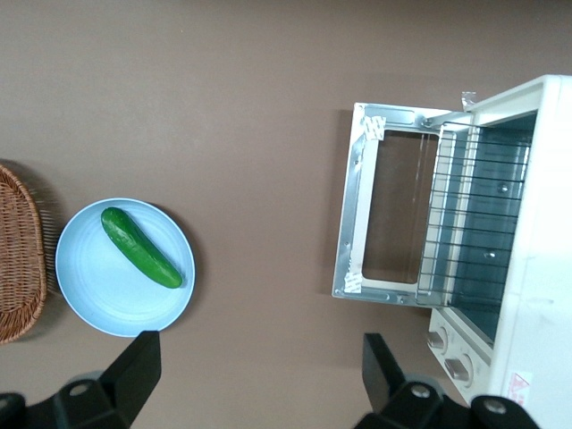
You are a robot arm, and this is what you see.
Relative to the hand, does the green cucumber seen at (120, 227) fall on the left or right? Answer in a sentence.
To grasp the green cucumber seen at (120, 227), the jaws have to slide left.
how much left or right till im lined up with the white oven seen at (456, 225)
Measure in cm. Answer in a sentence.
The side-to-side move that centers the gripper on the white oven seen at (456, 225) is 24.1 cm to the right.
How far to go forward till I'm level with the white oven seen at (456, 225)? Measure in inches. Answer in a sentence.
To be level with the white oven seen at (456, 225), the gripper must still advance 12.9 in.
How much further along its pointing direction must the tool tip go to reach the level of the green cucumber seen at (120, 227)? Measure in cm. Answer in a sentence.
Projected onto the approach axis, the distance from the fingertips to the green cucumber seen at (120, 227) comes to 35.7 cm.
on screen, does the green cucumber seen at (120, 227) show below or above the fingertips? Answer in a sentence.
The green cucumber seen at (120, 227) appears above the fingertips in the picture.
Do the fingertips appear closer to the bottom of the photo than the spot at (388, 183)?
Yes.
